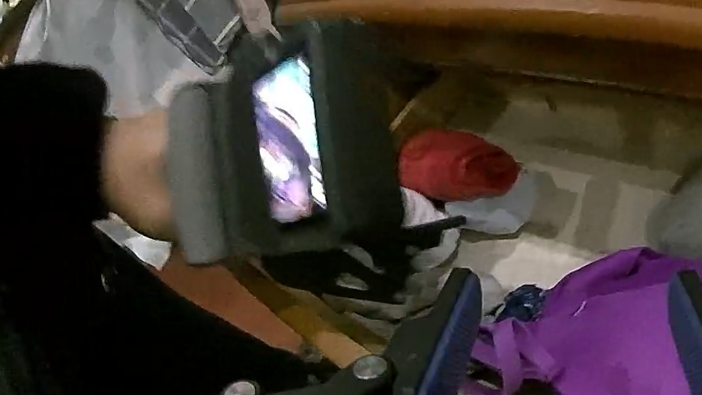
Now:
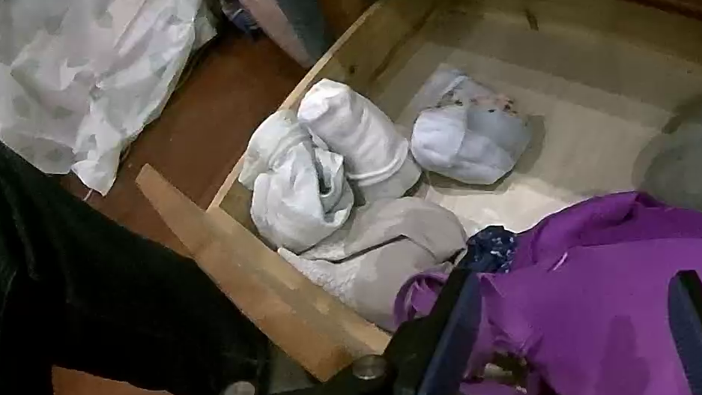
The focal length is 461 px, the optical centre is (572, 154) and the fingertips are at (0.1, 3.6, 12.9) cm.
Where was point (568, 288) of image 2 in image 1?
[587, 329]
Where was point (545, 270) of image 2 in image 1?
[568, 316]
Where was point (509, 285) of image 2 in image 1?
[537, 329]
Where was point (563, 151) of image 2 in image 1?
[583, 218]
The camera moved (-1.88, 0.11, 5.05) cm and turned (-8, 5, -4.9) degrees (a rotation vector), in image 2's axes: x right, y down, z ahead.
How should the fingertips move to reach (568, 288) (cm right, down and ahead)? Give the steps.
Same point in image 1: (587, 329)
Lens distortion: small
Corrected for the turn = (587, 329) rotated by (8, -5, 4.9) degrees = (535, 258)
Parallax in x = 535 - 568 = -33 px
Pixels from centre = 535 - 572 = -37 px
Depth = (focal length * move right - pixels from centre * move ahead) / parallax = (461 * (-1.88) - (-37) * 5.05) / (-33) = (-866.68 - (-186.85)) / (-33) = -679.83 / (-33) = 20.6 cm
Right of the camera ≈ -0.2 cm
Down from the camera ≈ 6.2 cm
From the fingertips = (right, down, depth) - fingertips = (-0.2, 6.2, 20.6) - (0.1, 3.6, 12.9) = (-0.3, 2.6, 7.7) cm
Is that point where the fingertips would close? no
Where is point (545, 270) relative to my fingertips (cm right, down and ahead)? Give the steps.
Same point in image 1: (568, 316)
Lens distortion: small
Corrected for the turn = (568, 316) rotated by (8, -5, 4.9) degrees = (518, 245)
Parallax in x = 518 - 545 = -27 px
Pixels from centre = 518 - 572 = -54 px
Depth = (focal length * move right - pixels from centre * move ahead) / parallax = (461 * (-1.88) - (-54) * 5.05) / (-27) = (-866.68 - (-272.7)) / (-27) = -593.98 / (-27) = 22.0 cm
Right of the camera ≈ -1.3 cm
Down from the camera ≈ 5.7 cm
From the fingertips = (right, down, depth) - fingertips = (-1.3, 5.7, 22.0) - (0.1, 3.6, 12.9) = (-1.4, 2.1, 9.1) cm
Is that point where the fingertips would close? no
